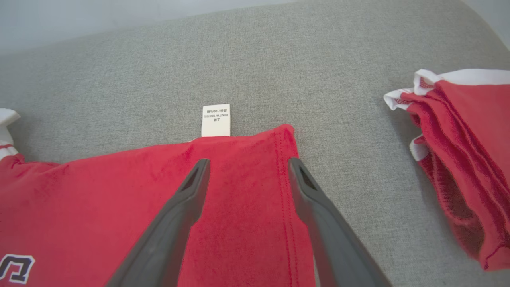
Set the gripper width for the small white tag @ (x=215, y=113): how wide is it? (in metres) Maybe 0.026 metres.
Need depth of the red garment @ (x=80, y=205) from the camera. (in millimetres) Somewhere near 166 millimetres.
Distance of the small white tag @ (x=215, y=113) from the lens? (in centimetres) Approximately 18.2 centimetres.
